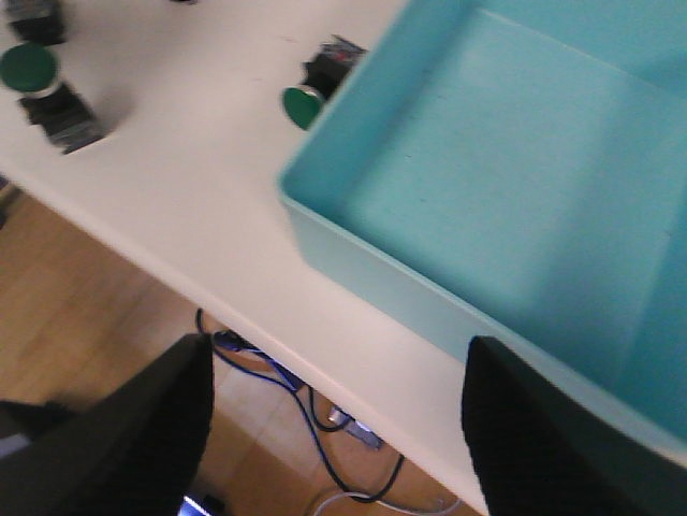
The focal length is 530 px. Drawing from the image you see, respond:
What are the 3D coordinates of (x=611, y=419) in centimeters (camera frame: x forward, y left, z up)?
(26.6, -13.5, -8.7)

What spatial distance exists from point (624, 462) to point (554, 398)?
0.019 metres

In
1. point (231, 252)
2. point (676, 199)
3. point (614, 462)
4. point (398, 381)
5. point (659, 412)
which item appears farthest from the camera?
point (676, 199)

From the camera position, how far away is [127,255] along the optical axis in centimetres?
37.4

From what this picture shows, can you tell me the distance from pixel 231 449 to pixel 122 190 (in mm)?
796

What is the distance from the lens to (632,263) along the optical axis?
1.246 ft

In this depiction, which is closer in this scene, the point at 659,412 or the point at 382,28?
the point at 659,412

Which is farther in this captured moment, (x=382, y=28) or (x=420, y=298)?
(x=382, y=28)

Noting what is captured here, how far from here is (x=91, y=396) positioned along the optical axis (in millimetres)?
1056

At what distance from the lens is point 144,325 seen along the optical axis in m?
1.118

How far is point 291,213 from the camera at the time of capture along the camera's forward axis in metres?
0.289

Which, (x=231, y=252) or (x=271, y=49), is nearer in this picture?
(x=231, y=252)

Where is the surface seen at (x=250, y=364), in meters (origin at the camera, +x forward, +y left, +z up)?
(1.103, 0.186, -0.248)

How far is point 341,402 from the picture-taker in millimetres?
345

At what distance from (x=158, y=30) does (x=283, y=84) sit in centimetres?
12.0

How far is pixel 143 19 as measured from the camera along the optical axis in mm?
456

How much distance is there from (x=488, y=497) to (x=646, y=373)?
10.37 inches

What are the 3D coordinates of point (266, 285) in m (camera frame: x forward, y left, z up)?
(0.364, 0.050, -0.027)

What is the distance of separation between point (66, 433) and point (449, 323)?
238mm

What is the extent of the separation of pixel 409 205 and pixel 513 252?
81 mm

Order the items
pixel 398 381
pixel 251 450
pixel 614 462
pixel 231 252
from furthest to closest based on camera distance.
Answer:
pixel 251 450
pixel 231 252
pixel 398 381
pixel 614 462

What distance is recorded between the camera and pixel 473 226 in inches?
15.14

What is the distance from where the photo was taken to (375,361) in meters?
0.347
